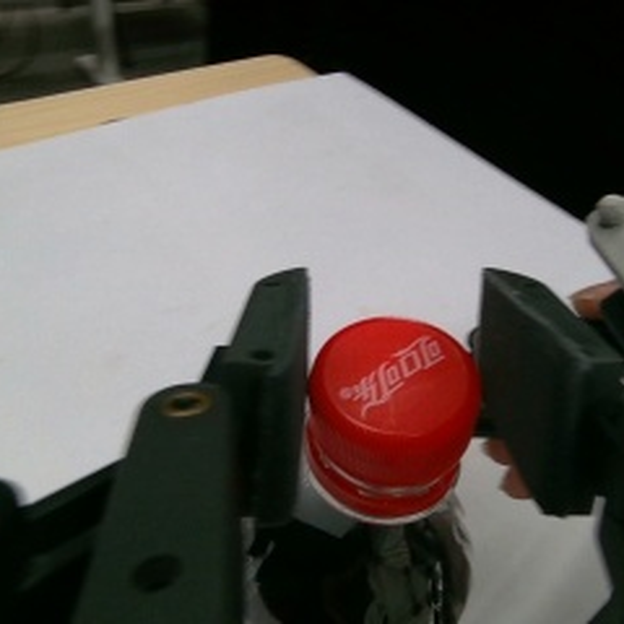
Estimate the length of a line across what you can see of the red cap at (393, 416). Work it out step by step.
Physical size ≈ 3.8 cm
Endpoints: (387, 522), (399, 322)
Apparent size = √((399 − 387)² + (522 − 322)²) = 200 px
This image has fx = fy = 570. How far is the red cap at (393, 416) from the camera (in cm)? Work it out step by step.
Depth = focal length × physical size ÷ apparent size = 570 × 3.8 ÷ 200 = 10.8 cm
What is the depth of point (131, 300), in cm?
33.9
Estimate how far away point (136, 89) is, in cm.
53.3
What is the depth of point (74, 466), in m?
0.264
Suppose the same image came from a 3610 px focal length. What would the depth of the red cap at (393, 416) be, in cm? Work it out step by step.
Depth = focal length × physical size ÷ apparent size = 3610 × 3.8 ÷ 200 = 68.6 cm
